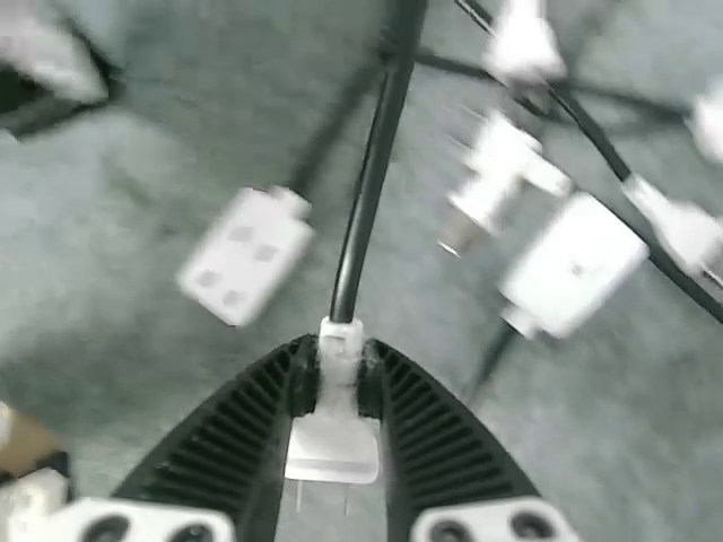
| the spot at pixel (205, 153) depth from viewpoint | 24.0 cm. |
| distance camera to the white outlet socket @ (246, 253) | 21.8 cm. |
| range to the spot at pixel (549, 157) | 22.0 cm. |
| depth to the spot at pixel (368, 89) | 22.7 cm. |
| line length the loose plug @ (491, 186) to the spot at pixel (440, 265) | 4.0 cm. |
